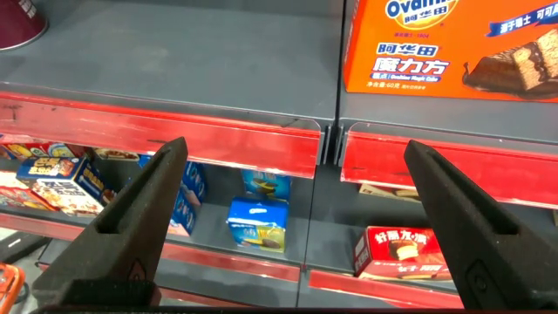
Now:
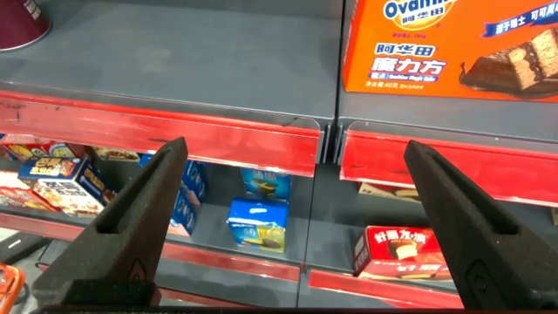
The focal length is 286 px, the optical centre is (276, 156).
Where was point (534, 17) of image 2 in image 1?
[540, 17]
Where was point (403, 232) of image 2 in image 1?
[403, 232]
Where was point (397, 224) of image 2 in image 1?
[397, 224]
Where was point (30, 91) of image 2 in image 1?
[27, 91]
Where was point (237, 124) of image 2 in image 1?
[236, 125]
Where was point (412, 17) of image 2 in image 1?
[415, 17]
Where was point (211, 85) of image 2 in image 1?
[210, 85]
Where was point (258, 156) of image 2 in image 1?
[257, 157]
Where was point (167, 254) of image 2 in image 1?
[167, 254]
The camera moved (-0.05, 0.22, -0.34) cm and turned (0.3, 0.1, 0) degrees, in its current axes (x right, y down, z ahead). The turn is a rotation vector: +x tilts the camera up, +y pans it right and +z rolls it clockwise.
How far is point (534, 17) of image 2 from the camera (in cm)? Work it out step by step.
Same point in image 1: (540, 17)
Lens distortion: small
With the camera's turn undone = (540, 17) rotated by (-0.3, -0.1, 0) degrees = (538, 19)
Disparity in x = 538 − 534 = 4 px, too small to triangulate
Depth by eye ≈ 17.2 cm
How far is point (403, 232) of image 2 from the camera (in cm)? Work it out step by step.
Same point in image 1: (403, 232)
Lens distortion: small
With the camera's turn undone = (403, 232) rotated by (-0.3, -0.1, 0) degrees = (403, 234)
Disparity in y = 234 − 232 = 2 px, too small to triangulate
Depth by eye ≈ 49.2 cm
